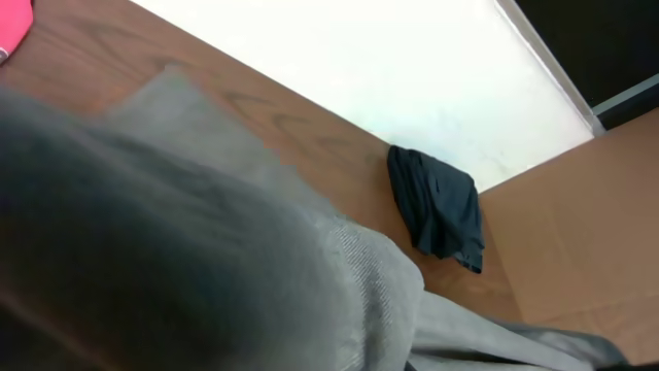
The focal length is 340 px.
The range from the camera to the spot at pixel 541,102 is 30.8 inches.
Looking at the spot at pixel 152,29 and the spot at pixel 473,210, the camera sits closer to the spot at pixel 152,29.
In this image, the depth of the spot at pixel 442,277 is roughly 28.4 inches.
